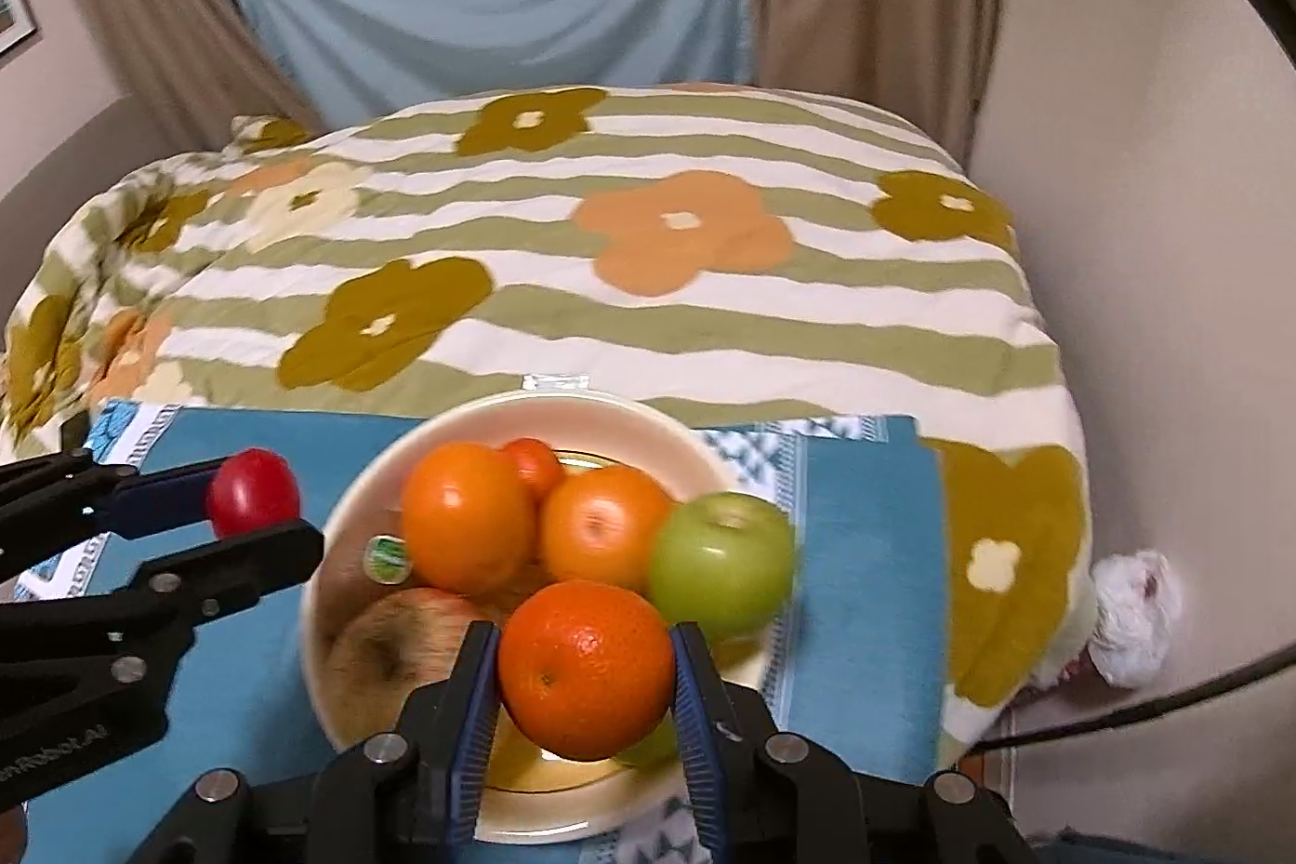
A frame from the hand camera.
- From the teal cloth at (254,716), how far is the yellowish apple at (392,643)? A rough figure will do.
- 0.13m
- Say which is more distant from the camera: the small green-and-white sticker at (385,560) or the yellowish apple at (392,643).
- the small green-and-white sticker
- Out of the small orange at (584,669) and the teal cloth at (254,716), which one is the farther away?
- the teal cloth
- Which of the two, the striped floral quilt at (579,280) or the bowl at (699,457), is further from the camera?
- the striped floral quilt
- Measure the width of the small orange at (584,669) from the image. A rough figure will do.
- 0.03m
- What is the true 3D distance from the striped floral quilt at (579,280) to the small green-and-white sticker at (385,560)? A rough figure will do.
- 0.51m
